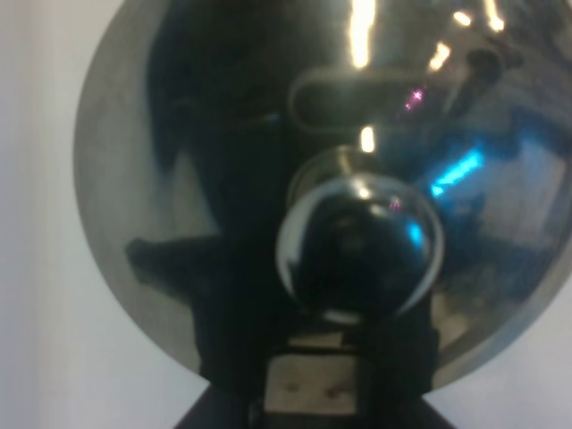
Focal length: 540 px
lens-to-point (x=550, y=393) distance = 26.4 cm
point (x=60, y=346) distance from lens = 35.4 cm
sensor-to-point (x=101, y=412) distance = 34.9 cm
